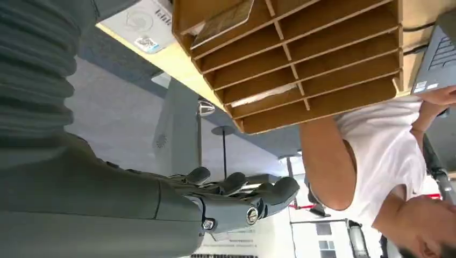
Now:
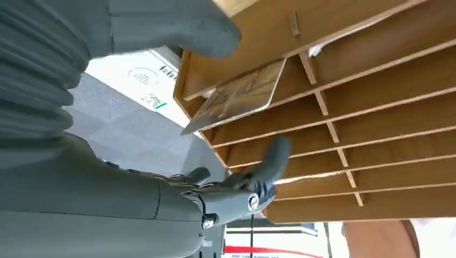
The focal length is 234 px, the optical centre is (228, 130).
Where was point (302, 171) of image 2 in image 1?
[268, 86]
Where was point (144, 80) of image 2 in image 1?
[141, 24]
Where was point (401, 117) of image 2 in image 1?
[329, 38]
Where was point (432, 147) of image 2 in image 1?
[347, 58]
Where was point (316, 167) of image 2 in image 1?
[277, 82]
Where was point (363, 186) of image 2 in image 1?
[310, 93]
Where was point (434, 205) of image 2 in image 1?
[351, 101]
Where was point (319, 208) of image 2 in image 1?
[281, 117]
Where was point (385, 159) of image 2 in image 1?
[321, 69]
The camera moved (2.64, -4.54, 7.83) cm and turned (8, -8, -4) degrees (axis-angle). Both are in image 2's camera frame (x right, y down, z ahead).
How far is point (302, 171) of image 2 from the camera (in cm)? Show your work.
In image 1: (268, 86)
Lens distortion: small
With the camera's turn undone = (268, 86) rotated by (-8, 8, 4) degrees = (304, 122)
Shift in y = 122 - 171 = -49 px
Pixels from centre = 122 - 130 = -8 px
Depth = (focal length · move down - pixels from centre · move ahead) / shift = (234 · (-4.54) - (-8) · 7.83) / (-49) = (-1062.36 - (-62.64)) / (-49) = -999.72 / (-49) = 20.4 cm
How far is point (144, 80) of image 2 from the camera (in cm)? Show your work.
In image 1: (141, 24)
Lens distortion: small
With the camera's turn undone = (141, 24) rotated by (-8, 8, 4) degrees = (186, 60)
Shift in x = 186 - 144 = 42 px
Pixels from centre = 186 - 228 = -42 px
Depth = (focal length · move right - pixels from centre · move ahead) / shift = (234 · 2.64 - (-42) · 7.83) / 42 = (617.76 - (-328.86)) / 42 = 946.62 / 42 = 22.5 cm
